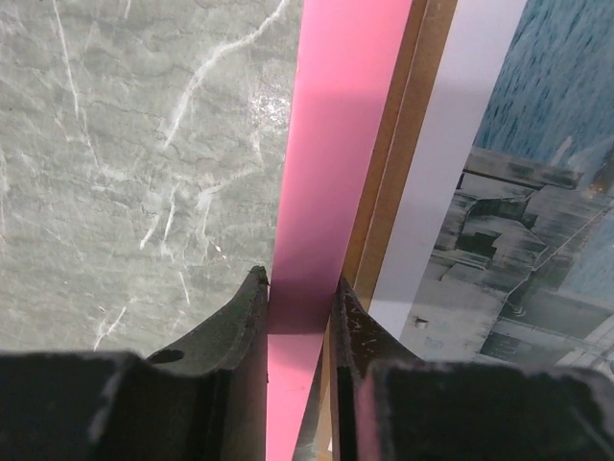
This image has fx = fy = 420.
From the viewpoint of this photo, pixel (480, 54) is 3.9 in away.
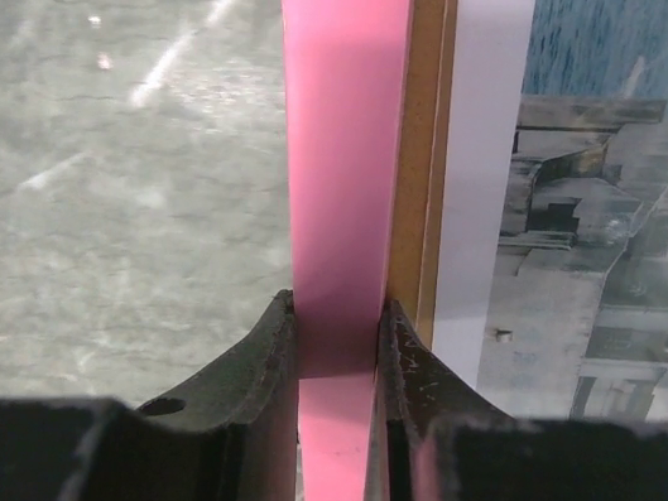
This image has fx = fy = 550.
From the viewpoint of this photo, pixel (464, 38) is 4.1 in away.
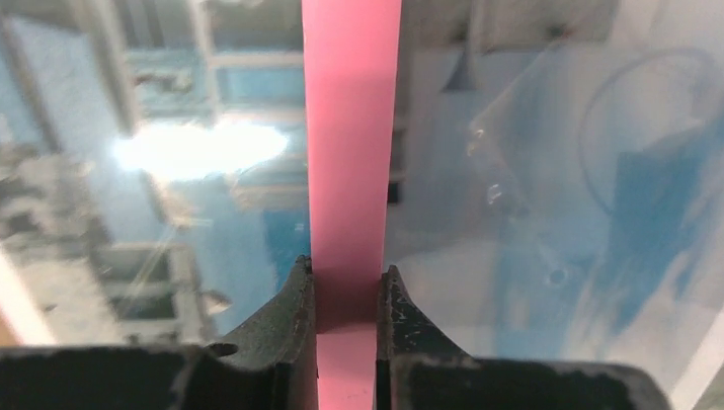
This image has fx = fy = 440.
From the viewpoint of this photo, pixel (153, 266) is 6.3 in away.
